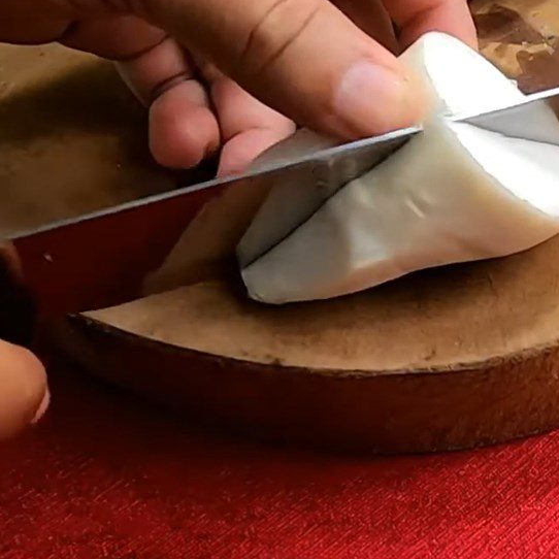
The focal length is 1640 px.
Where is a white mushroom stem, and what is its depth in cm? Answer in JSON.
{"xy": [434, 194], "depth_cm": 41.2}
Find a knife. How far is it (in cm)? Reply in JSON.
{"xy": [314, 184], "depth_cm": 42.0}
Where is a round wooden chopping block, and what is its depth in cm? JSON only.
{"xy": [553, 288], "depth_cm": 43.4}
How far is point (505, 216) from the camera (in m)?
0.415
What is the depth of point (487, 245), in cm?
42.6
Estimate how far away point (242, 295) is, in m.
0.435
